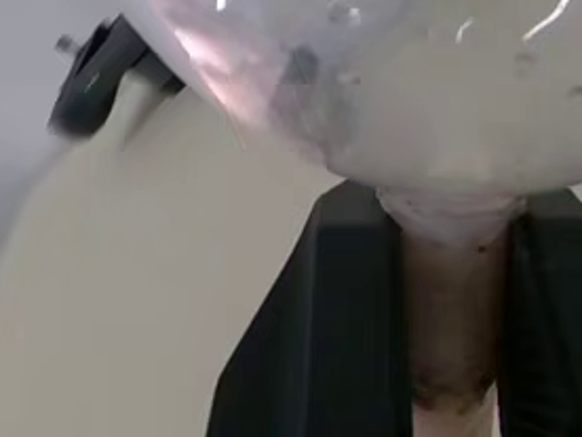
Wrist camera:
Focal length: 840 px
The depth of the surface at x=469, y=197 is 7 cm.
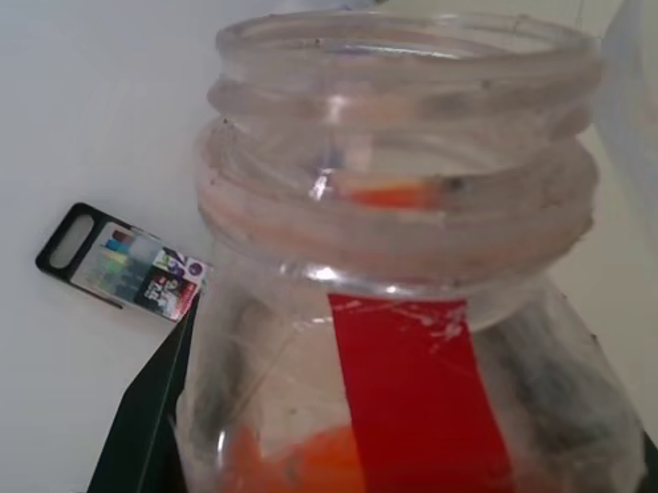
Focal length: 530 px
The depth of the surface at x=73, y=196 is 54 cm.
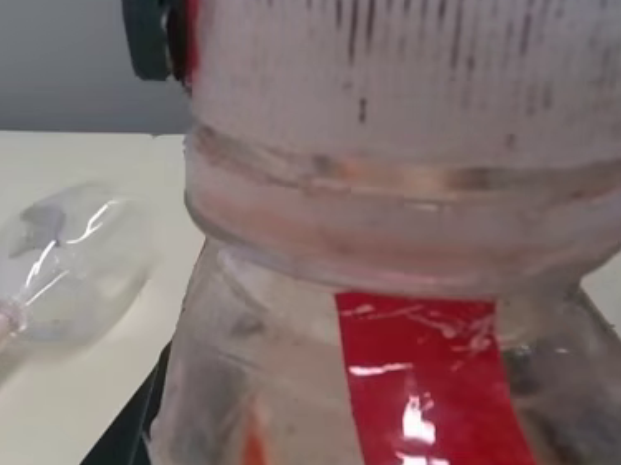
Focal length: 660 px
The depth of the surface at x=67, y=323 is 34 cm.
